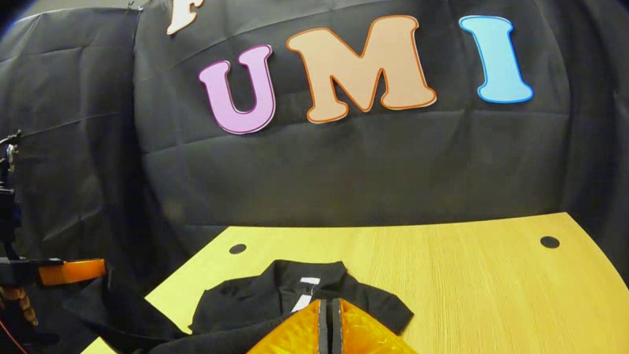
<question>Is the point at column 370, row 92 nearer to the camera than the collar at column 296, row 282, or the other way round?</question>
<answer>It's the collar at column 296, row 282.</answer>
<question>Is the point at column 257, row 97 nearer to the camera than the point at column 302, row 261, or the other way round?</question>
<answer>It's the point at column 302, row 261.</answer>
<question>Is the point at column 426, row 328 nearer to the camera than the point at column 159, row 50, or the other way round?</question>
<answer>It's the point at column 426, row 328.</answer>
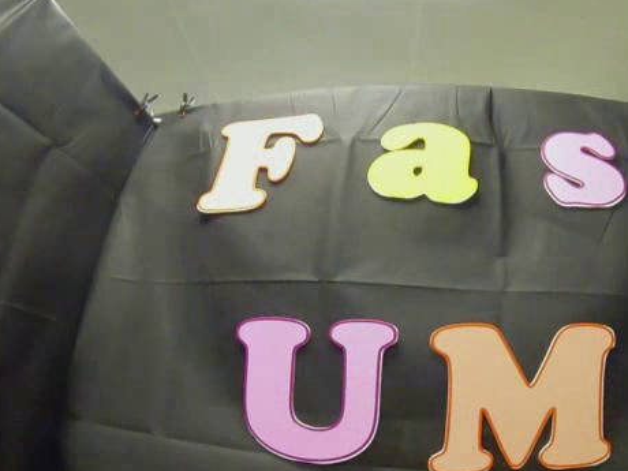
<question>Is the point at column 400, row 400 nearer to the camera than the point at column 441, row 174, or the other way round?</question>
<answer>It's the point at column 400, row 400.</answer>
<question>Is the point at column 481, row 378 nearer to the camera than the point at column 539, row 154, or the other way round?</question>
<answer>It's the point at column 481, row 378.</answer>
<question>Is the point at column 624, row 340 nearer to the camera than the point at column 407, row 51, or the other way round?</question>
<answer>It's the point at column 624, row 340.</answer>
